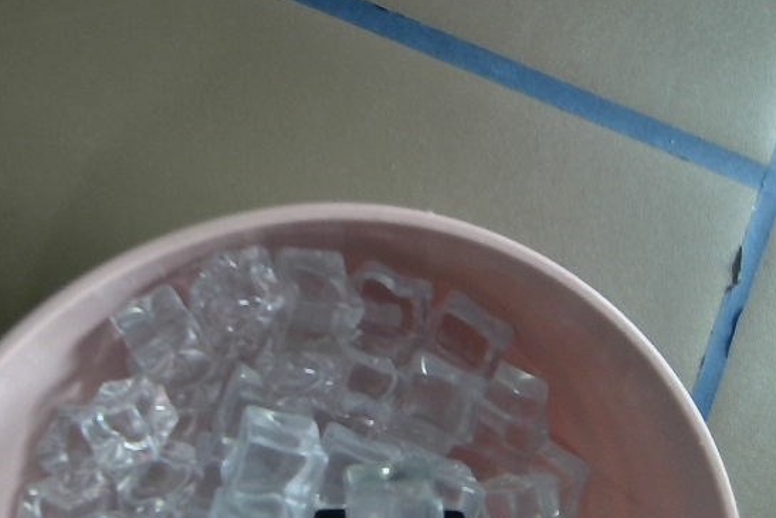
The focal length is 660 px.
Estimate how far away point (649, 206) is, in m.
0.255
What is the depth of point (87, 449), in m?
0.183
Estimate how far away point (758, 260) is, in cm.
26.2
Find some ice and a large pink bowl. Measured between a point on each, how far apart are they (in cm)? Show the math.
Ice: at (392, 501), depth ≈ 14.2 cm
Large pink bowl: at (622, 410), depth ≈ 17.8 cm
Offset across the image ≈ 6.6 cm
Depth offset = 17.8 - 14.2 = 3.6 cm
Straight-line distance = √(offset across the image² + depth offset²) = √(6.6² + 3.6²) = 7.5 cm
